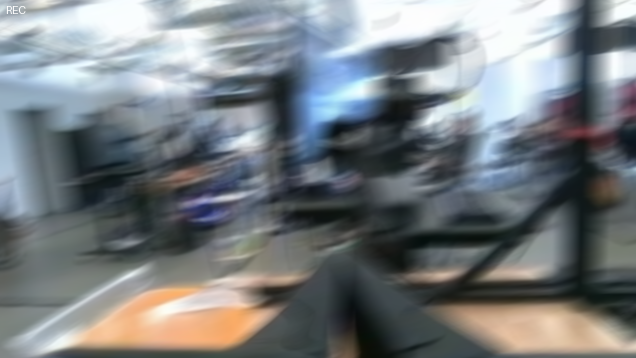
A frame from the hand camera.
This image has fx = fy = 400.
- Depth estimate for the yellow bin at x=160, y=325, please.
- 582 mm
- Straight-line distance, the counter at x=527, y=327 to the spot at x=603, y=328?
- 115 mm
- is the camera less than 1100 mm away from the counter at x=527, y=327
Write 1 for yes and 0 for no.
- 1
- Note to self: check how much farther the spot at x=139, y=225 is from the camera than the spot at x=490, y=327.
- 3888 mm
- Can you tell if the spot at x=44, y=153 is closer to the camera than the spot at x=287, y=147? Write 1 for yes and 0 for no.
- 0
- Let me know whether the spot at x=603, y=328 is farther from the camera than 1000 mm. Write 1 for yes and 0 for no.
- 0
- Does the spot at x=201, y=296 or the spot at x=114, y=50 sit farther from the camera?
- The spot at x=114, y=50
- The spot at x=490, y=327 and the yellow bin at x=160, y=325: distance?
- 542 mm
